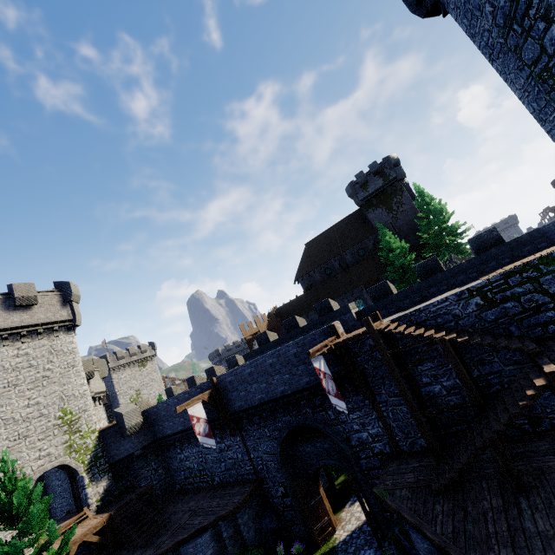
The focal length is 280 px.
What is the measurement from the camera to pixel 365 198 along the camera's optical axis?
40562mm

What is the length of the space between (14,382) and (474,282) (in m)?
29.2

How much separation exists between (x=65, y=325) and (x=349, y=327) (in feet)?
75.2

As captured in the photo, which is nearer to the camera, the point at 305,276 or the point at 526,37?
the point at 526,37

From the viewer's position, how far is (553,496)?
802cm

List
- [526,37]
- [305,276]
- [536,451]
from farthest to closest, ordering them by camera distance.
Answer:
[305,276], [536,451], [526,37]

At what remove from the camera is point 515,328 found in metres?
11.1

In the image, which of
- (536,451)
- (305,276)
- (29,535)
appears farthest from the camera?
(305,276)

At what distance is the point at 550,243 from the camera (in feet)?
42.7

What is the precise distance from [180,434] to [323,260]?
103 ft

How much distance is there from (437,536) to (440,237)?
28578 mm

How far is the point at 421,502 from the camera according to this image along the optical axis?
32.9 ft

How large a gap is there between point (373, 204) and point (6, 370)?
42.8 m

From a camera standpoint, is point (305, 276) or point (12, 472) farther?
point (305, 276)

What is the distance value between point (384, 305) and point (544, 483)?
9.78m

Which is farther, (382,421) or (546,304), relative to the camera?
(382,421)

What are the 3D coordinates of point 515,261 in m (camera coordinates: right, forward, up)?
(11.60, 13.52, 0.78)

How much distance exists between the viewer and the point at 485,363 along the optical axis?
458 inches

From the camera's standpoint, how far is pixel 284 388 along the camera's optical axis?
1641 centimetres

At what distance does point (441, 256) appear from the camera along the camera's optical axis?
30188mm

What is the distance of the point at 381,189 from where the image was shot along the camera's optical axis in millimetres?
39469

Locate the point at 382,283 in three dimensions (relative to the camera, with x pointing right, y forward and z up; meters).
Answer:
(6.56, 17.28, -0.35)

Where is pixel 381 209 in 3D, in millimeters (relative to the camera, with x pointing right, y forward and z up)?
(15039, 39938, 9797)
